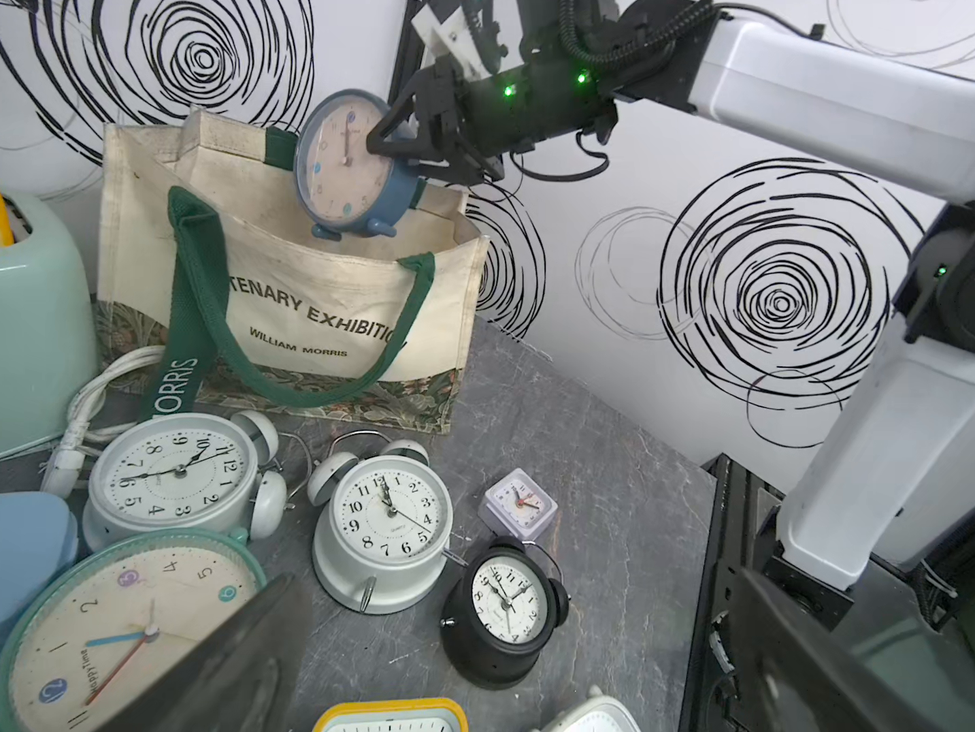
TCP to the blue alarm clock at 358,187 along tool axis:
38.0 cm
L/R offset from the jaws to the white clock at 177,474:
Left: 26.4 cm
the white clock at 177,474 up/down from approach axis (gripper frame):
Down: 16.3 cm
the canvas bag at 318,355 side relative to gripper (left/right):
Left
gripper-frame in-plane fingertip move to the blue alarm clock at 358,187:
Left: 15.2 cm, up: 0.6 cm
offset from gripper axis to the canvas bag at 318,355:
Left: 17.9 cm, down: 11.3 cm
